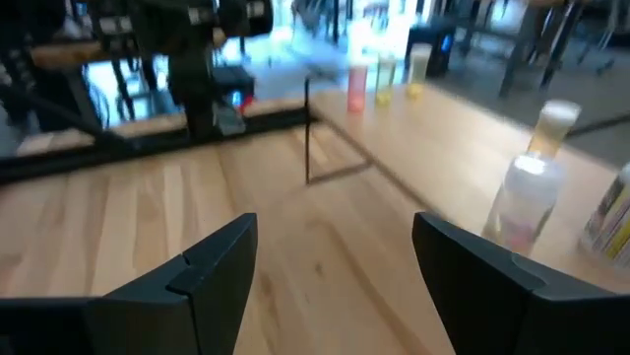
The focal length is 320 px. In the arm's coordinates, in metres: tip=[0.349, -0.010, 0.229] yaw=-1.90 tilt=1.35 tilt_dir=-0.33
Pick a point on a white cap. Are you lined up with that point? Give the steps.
White cap: pixel (561, 111)
Where the gripper would land if lowered straight down: below the image
Offset right in the image ≈ 0.206 m
Offset up in the image ≈ 0.179 m
Image right, in the arm's axes = (cos(yaw), sin(yaw)) = (cos(-1.90), sin(-1.90)) = (-0.323, -0.946)
Image up, in the arm's axes = (-sin(yaw), cos(yaw)) = (0.946, -0.323)
Move = offset right × image right + offset up × image up = 0.206 × (-0.323, -0.946) + 0.179 × (0.946, -0.323) = (0.103, -0.253) m
New position = tip + move = (0.349, -0.010) + (0.103, -0.253) = (0.452, -0.263) m
Length of the move = √(0.103² + (-0.253)²) = 0.273 m
Lined up (within 0.02 m)? 0.273 ≥ 0.02, so no
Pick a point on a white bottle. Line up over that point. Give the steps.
White bottle: pixel (526, 197)
Where the gripper would land if lowered straight down: below the image
Offset right in the image ≈ 0.129 m
Offset up in the image ≈ 0.085 m
Image right, in the arm's axes = (cos(yaw), sin(yaw)) = (cos(-1.90), sin(-1.90)) = (-0.323, -0.946)
Image up, in the arm's axes = (-sin(yaw), cos(yaw)) = (0.946, -0.323)
Move = offset right × image right + offset up × image up = 0.129 × (-0.323, -0.946) + 0.085 × (0.946, -0.323) = (0.039, -0.149) m
New position = tip + move = (0.349, -0.010) + (0.039, -0.149) = (0.388, -0.159) m
Length of the move = √(0.039² + (-0.149)²) = 0.154 m
Lined up already (within 0.02 m)? 0.154 ≥ 0.02, so no
